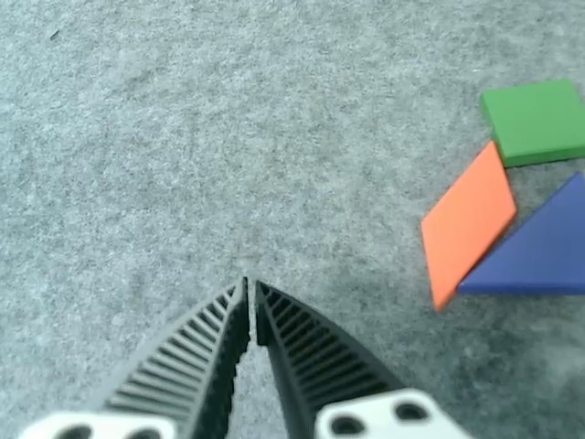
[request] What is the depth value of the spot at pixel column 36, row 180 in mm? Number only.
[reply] 234
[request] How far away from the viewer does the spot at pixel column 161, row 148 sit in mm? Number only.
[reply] 225
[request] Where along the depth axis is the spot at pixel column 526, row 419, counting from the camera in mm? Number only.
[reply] 145
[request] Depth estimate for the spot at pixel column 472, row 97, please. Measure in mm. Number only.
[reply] 197
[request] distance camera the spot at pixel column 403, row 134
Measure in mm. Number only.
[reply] 196
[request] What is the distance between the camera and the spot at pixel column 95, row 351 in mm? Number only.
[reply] 187
